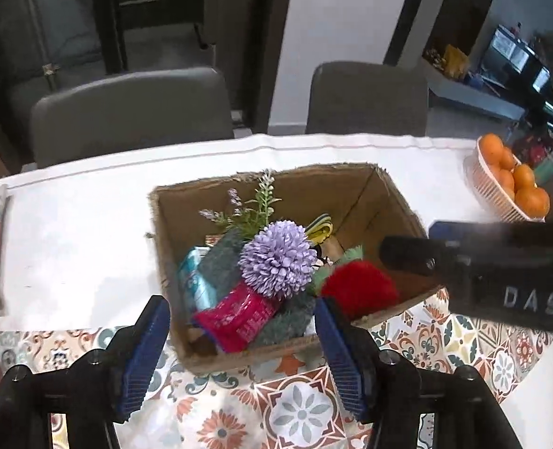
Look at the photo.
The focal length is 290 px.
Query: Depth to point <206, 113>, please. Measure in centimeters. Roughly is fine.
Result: 46
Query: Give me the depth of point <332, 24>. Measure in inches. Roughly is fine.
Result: 42
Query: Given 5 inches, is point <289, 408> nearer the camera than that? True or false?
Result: false
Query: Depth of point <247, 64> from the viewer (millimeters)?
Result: 1398
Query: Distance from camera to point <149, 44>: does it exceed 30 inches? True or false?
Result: true
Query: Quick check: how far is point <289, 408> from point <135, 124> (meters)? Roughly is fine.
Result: 0.49
